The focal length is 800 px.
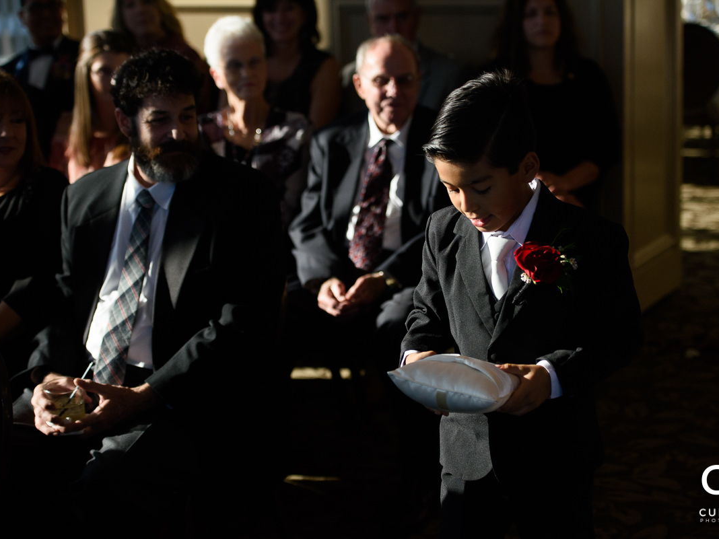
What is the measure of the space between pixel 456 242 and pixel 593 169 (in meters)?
2.12

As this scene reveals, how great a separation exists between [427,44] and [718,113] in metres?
3.67

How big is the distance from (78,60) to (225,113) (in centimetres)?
77

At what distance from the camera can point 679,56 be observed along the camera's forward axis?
164 inches

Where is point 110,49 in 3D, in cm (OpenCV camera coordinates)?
(-101, -89, 327)

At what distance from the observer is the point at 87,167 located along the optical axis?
10.6ft

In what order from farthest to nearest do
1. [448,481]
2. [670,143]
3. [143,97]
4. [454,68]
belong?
[670,143] → [454,68] → [143,97] → [448,481]

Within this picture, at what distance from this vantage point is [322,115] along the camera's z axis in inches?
146

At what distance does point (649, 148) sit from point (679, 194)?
491 millimetres

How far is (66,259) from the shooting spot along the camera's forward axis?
2270 mm

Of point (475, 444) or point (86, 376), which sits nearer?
point (475, 444)

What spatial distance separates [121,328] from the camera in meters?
2.13

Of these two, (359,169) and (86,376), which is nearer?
(86,376)

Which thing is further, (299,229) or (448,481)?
(299,229)

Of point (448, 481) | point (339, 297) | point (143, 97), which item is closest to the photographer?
point (448, 481)

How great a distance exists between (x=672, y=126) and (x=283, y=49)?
2104mm

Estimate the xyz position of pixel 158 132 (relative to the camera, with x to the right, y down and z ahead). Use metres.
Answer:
(-0.54, -0.37, 2.17)

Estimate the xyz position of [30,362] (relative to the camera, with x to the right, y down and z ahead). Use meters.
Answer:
(-0.92, 0.26, 2.25)

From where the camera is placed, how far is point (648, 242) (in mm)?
4139

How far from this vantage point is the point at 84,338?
2202 millimetres

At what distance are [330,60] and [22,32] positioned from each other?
342 cm

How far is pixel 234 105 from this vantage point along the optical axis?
3314mm

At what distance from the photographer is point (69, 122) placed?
3595 mm
